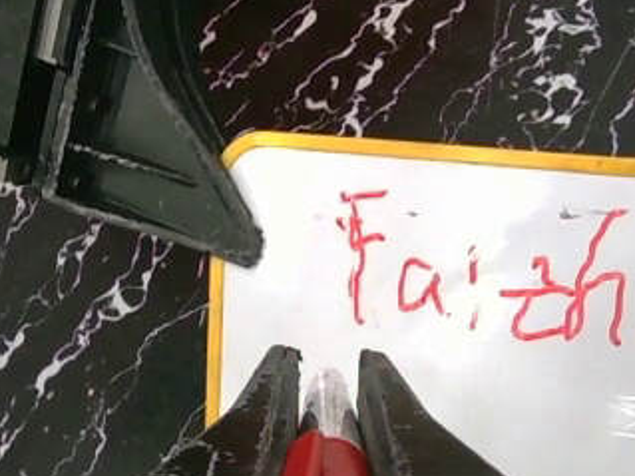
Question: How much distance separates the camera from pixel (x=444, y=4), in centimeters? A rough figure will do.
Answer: 53 cm.

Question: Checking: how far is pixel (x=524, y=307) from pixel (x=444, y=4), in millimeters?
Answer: 325 mm.

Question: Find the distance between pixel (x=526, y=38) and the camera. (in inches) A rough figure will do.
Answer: 20 in.

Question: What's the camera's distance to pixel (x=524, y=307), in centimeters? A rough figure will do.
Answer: 26 cm.

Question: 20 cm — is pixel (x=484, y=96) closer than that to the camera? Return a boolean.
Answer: False

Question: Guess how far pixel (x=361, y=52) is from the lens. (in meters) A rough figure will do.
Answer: 0.52 m.

